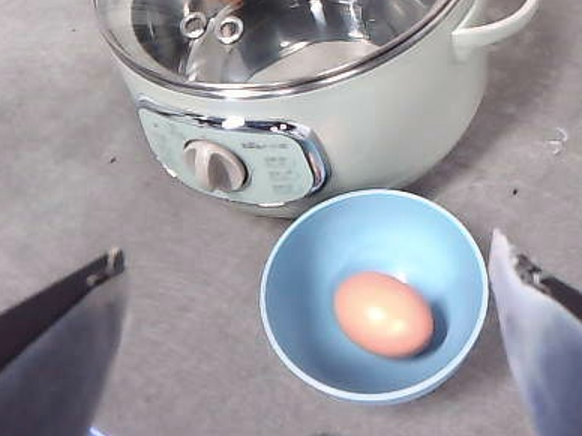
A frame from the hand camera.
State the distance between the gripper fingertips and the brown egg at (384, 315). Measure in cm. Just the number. 24.2
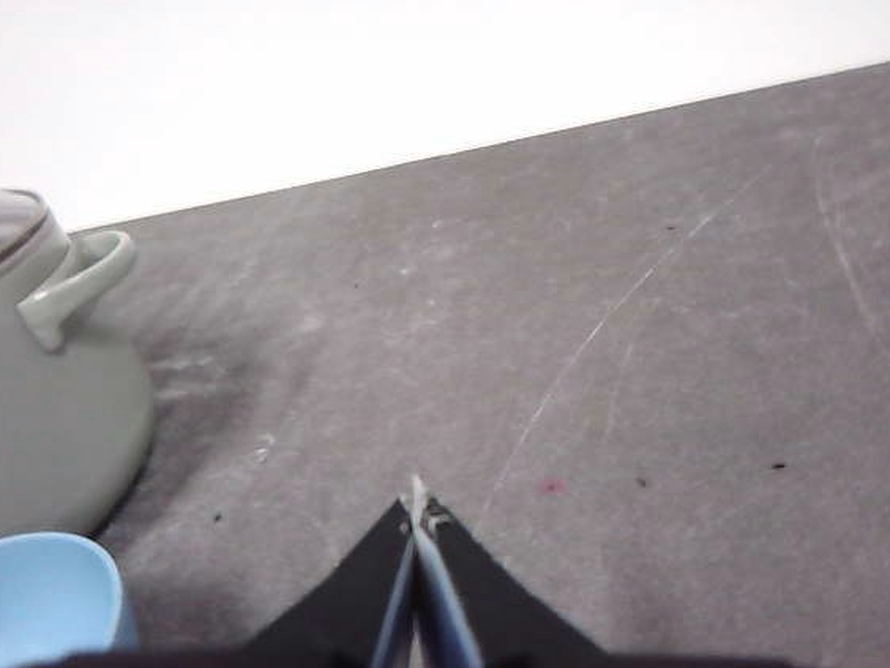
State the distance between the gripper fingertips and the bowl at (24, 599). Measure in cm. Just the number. 21.3
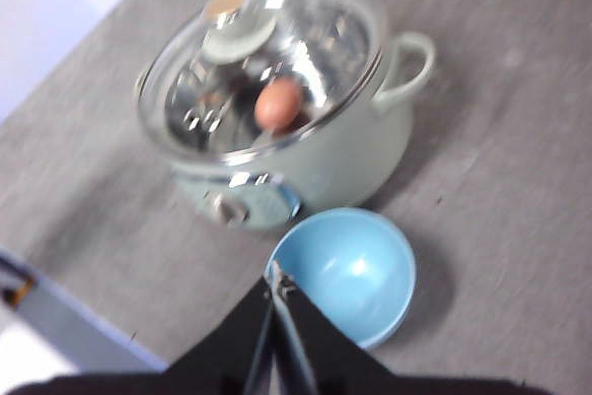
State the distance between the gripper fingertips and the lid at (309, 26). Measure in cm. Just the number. 38.3
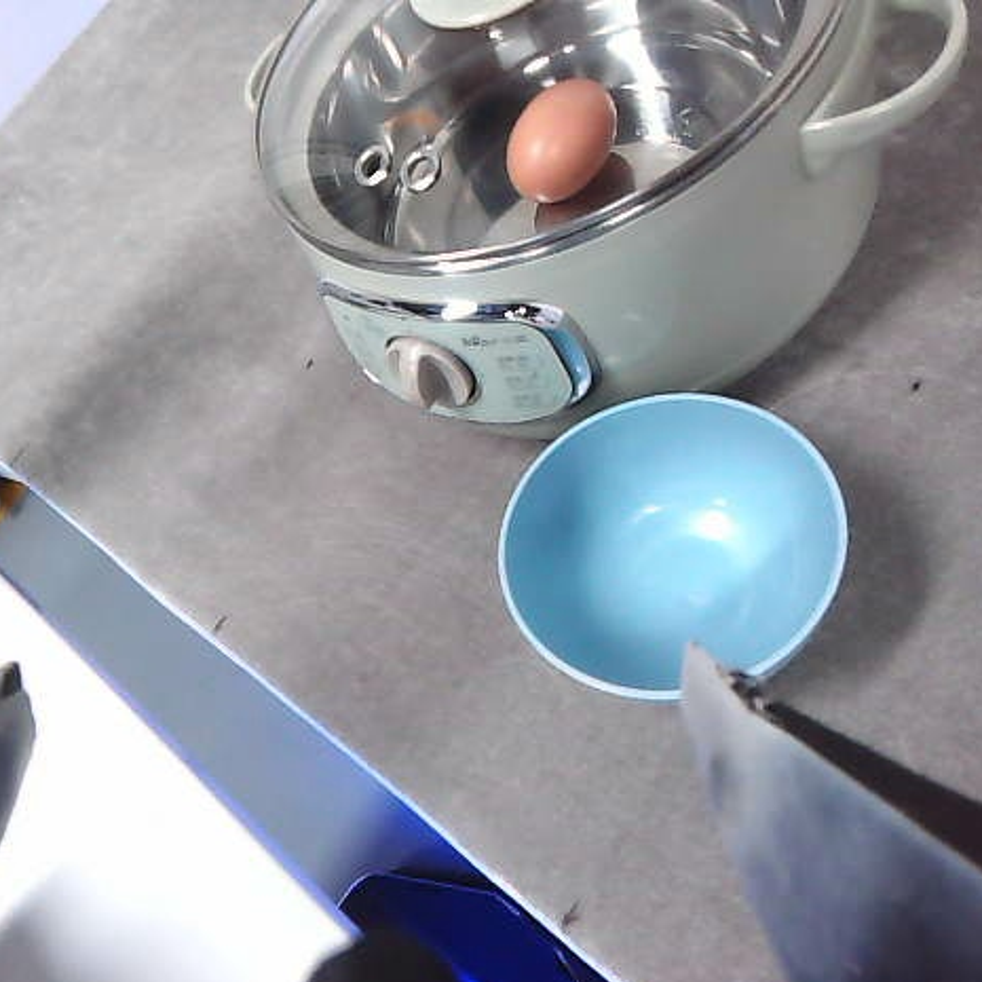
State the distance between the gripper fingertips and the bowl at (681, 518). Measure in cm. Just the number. 28.4
